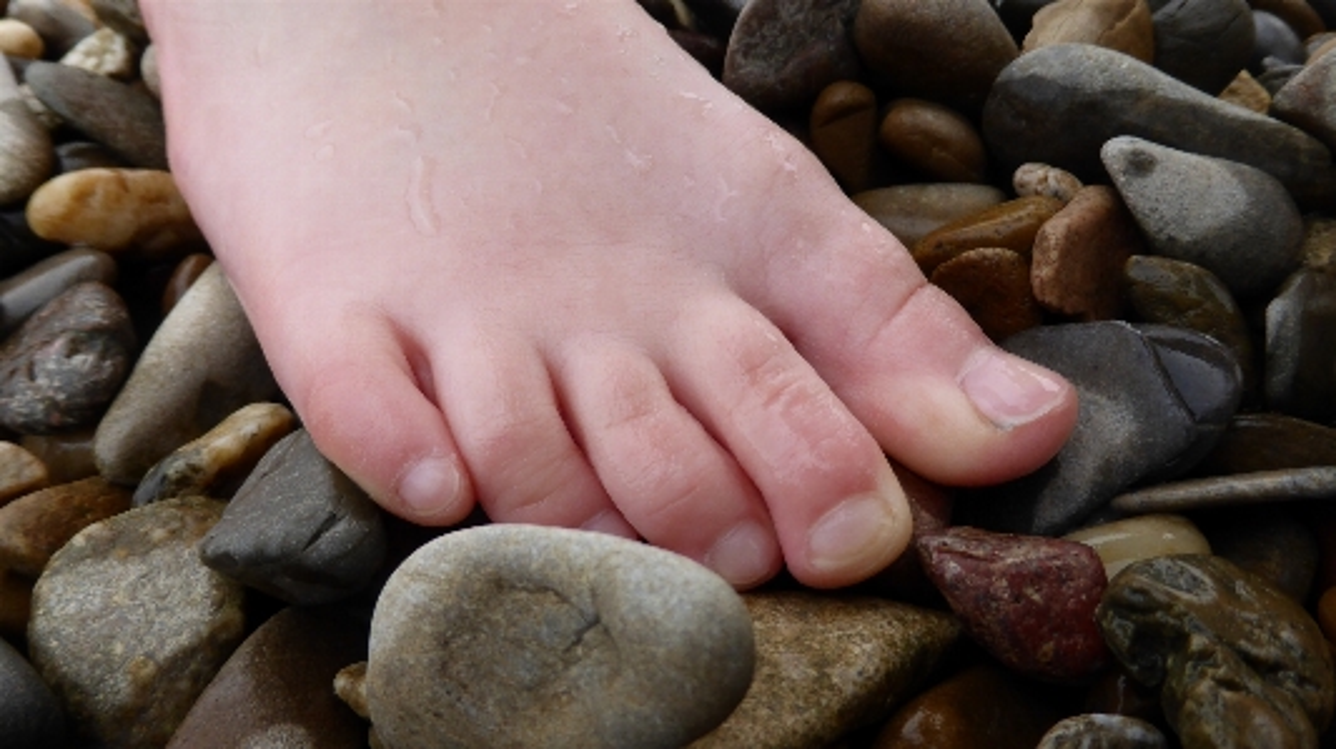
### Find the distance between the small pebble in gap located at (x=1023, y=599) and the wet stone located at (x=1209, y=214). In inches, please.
I get 2.4 in.

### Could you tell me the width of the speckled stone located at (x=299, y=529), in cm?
Probably around 1.7 cm.

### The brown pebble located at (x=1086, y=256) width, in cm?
About 1.0 cm across.

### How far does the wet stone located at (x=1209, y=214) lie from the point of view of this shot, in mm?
192 mm from the camera.

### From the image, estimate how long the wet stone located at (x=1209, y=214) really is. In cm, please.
I'd say 2.6 cm.

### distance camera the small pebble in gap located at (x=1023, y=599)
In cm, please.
Looks like 15.6 cm.

